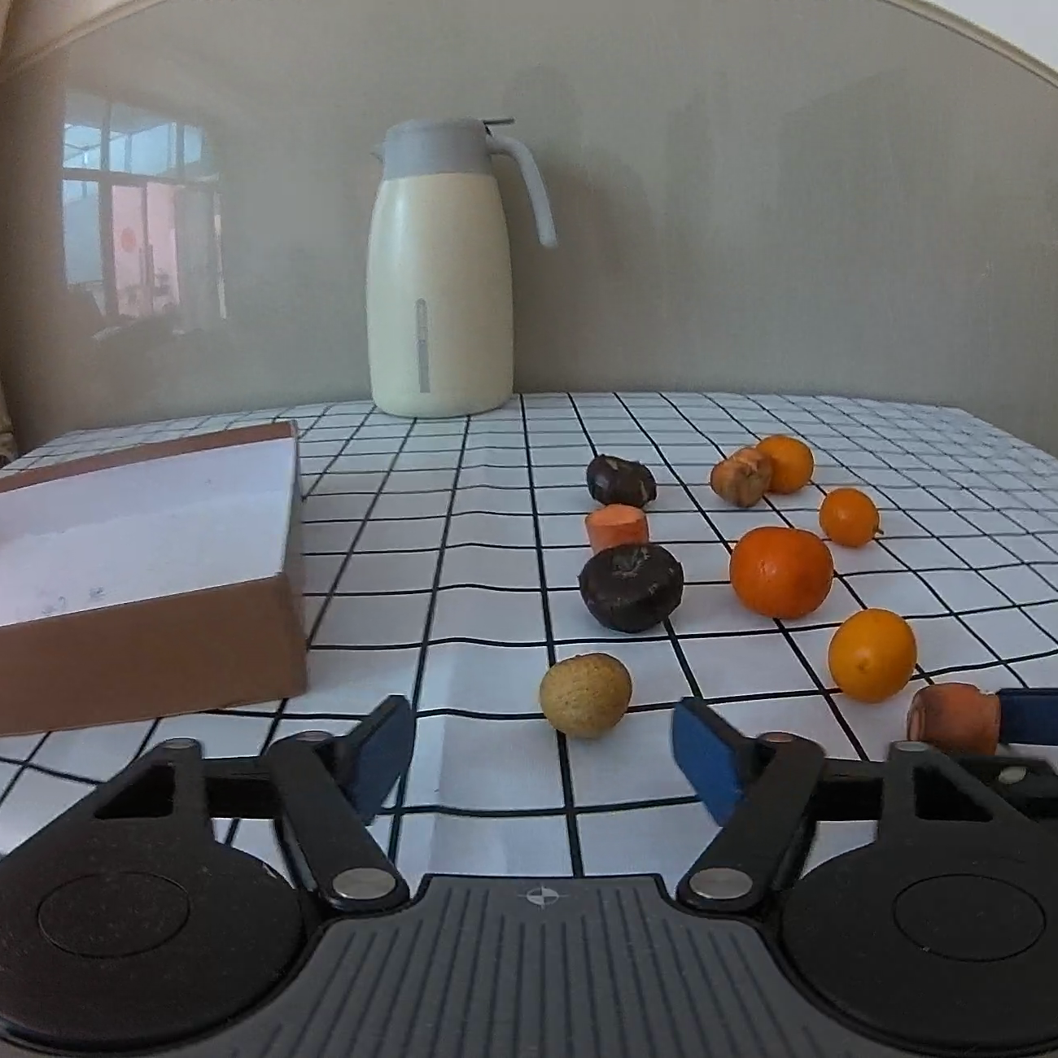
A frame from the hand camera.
1. Camera distance of the cream thermos jug? Use a full sentence.
The z-distance from the camera to the cream thermos jug is 44.7 cm.
2. Any idea how wide the small yellow-brown fruit seen at 586,692 is? Use a full sentence.
The small yellow-brown fruit seen at 586,692 has a width of 2.7 cm.
3. What is the direct line distance between the brown cardboard box seen at 120,585 and the small yellow-brown fruit seen at 586,692? Use a full sentence.
The real-world distance between the brown cardboard box seen at 120,585 and the small yellow-brown fruit seen at 586,692 is approximately 23.8 cm.
